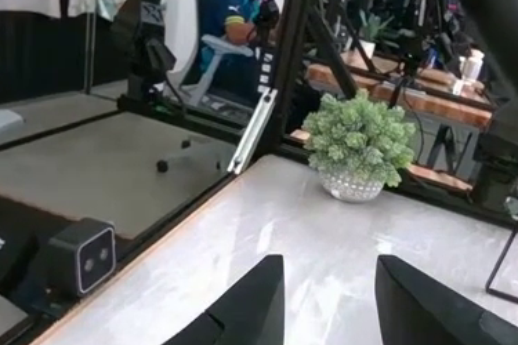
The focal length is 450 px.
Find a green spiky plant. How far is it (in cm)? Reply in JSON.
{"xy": [361, 131], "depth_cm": 57.2}
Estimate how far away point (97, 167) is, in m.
2.612
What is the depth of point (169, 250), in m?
0.438
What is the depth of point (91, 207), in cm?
221.5
